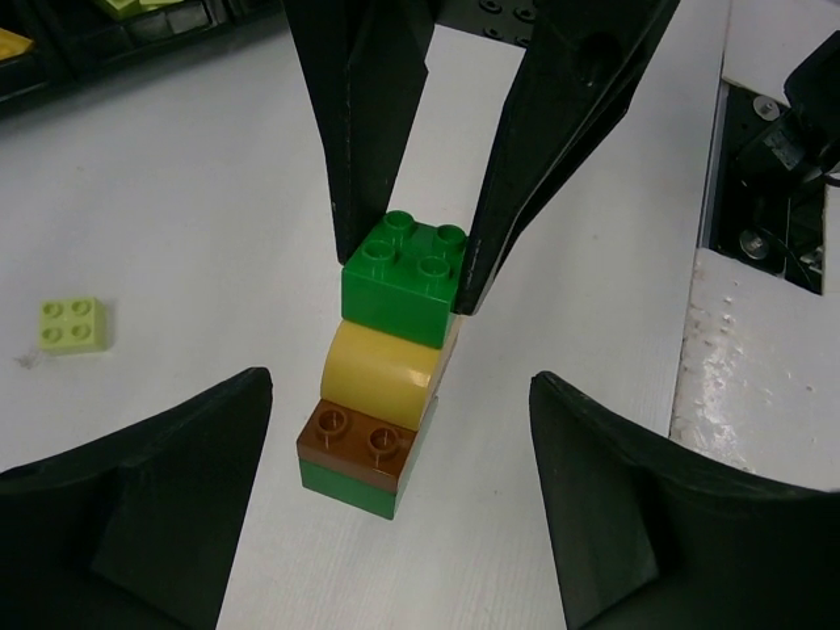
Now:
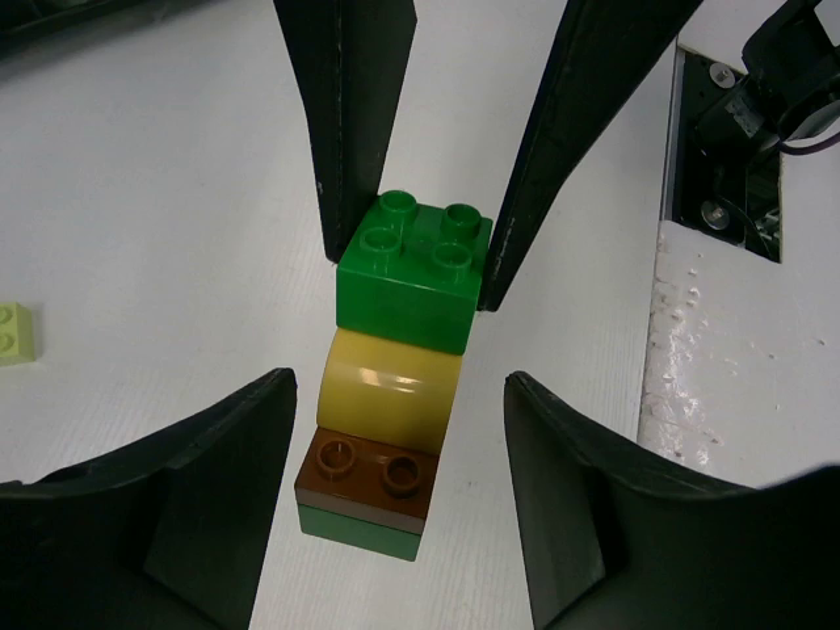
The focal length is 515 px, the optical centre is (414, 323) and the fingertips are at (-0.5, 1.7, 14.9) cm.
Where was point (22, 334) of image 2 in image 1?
[97, 325]
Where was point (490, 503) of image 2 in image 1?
[514, 513]
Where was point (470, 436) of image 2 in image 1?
[497, 446]
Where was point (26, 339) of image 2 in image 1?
[100, 330]
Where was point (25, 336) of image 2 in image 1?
[99, 328]
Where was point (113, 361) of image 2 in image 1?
[173, 354]
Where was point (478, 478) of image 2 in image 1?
[504, 487]
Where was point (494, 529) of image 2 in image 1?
[517, 538]
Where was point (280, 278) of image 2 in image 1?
[315, 278]
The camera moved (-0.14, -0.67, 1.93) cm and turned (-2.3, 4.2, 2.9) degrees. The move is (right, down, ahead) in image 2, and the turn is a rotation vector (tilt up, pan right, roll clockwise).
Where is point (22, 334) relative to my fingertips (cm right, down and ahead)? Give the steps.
In image 1: (97, 325)
Lens distortion: small, but the parallax is too slight for a reliable depth
Depth by eye ≈ 28.7 cm
Right of the camera ≈ -22.2 cm
Down from the camera ≈ 0.6 cm
From the fingertips = (right, down, depth) - fingertips = (-22.2, 0.6, 28.7) - (-0.5, 1.7, 14.9) = (-21.7, -1.1, 13.8) cm
Between the fingers? no
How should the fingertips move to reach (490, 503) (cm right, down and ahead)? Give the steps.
In image 1: (514, 513)
Lens distortion: small
Without the rotation = (514, 513) rotated by (2.3, -4.2, -2.9) degrees = (483, 484)
Shift in y = 484 - 503 = -19 px
Pixels from centre = 484 - 323 = 161 px
Depth = (focal length * move down - pixels from centre * move ahead) / shift = (515 * (-0.67) - 161 * 1.93) / (-19) = (-345.05 - 310.73) / (-19) = -655.78 / (-19) = 34.5 cm
Right of the camera = (x - centre x) * depth / focal length = (490 - 414) * 34.5 / 515 = 5.1 cm
Down from the camera = (y - centre y) * depth / focal length = (503 - 323) * 34.5 / 515 = 12.1 cm
From the fingertips = (right, down, depth) - fingertips = (5.1, 12.1, 34.5) - (-0.5, 1.7, 14.9) = (5.6, 10.4, 19.6) cm
Between the fingers? no
